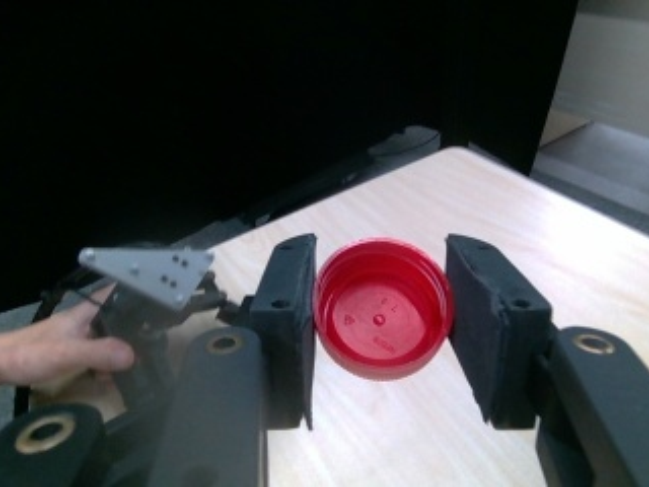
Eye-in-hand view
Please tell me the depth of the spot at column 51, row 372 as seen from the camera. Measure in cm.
32.7 centimetres, roughly.
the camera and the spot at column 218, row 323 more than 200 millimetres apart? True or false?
True
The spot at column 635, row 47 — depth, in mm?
About 1349 millimetres from the camera.
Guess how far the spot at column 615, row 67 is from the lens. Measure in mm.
Depth: 1428 millimetres.
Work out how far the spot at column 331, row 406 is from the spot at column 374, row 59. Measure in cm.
~147.2 centimetres
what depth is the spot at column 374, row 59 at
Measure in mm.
About 1583 millimetres.
